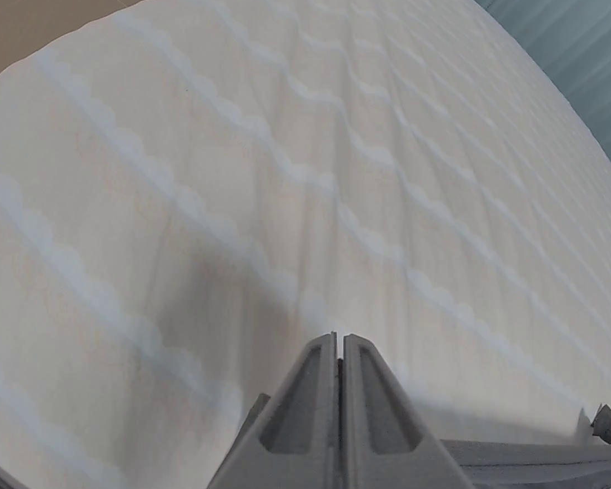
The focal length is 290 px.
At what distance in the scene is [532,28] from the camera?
0.800 m

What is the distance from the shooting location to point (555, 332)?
10.87 inches

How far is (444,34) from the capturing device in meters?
0.419

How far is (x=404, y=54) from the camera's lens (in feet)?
1.078

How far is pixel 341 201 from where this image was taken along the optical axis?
0.711 feet

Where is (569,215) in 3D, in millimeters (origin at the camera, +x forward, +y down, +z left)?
(387, -32, -466)

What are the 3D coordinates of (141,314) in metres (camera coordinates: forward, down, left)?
(0.150, 0.040, 0.089)

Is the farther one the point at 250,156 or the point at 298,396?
the point at 250,156

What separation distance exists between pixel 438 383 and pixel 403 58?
382 mm

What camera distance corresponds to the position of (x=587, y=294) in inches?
13.34

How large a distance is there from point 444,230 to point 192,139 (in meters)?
0.225

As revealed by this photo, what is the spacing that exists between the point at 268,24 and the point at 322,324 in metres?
0.283

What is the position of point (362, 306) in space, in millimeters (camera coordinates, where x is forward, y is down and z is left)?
(199, 44, -39)

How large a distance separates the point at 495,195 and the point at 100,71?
1.347 ft

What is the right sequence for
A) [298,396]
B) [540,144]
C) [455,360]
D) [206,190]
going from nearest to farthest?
[298,396] < [206,190] < [455,360] < [540,144]

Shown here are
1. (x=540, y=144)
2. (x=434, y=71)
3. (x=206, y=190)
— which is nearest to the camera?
(x=206, y=190)

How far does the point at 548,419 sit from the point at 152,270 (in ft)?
1.324

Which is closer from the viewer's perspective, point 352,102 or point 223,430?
point 223,430

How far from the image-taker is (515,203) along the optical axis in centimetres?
31.3

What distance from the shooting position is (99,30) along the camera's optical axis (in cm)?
16.8

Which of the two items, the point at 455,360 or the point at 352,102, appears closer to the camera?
the point at 455,360

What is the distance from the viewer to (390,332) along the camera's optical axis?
0.655ft

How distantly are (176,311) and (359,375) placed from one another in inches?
4.63
